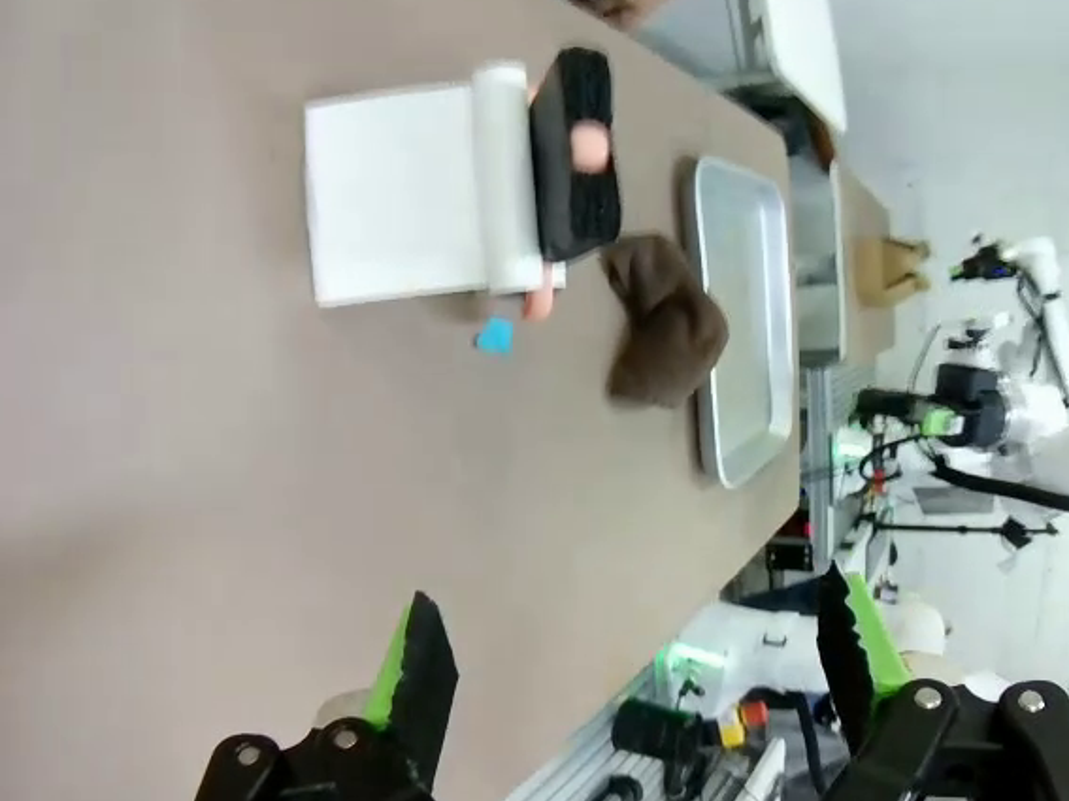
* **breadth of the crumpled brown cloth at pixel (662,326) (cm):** 8.7
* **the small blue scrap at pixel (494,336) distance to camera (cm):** 42.1
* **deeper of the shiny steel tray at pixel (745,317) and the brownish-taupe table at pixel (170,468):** shiny steel tray
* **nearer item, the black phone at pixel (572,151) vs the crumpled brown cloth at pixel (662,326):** black phone
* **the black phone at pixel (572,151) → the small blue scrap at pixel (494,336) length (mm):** 191
